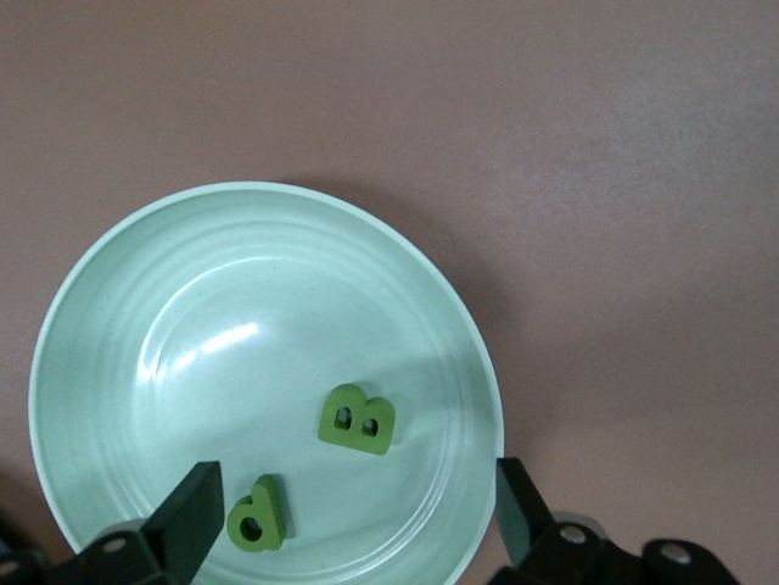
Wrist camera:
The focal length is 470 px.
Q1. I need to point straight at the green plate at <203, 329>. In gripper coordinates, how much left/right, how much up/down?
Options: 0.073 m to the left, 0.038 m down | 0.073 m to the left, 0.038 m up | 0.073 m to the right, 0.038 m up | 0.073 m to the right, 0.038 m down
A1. 0.073 m to the left, 0.038 m up

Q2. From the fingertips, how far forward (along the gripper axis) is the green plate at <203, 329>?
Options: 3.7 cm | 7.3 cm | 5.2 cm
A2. 5.2 cm

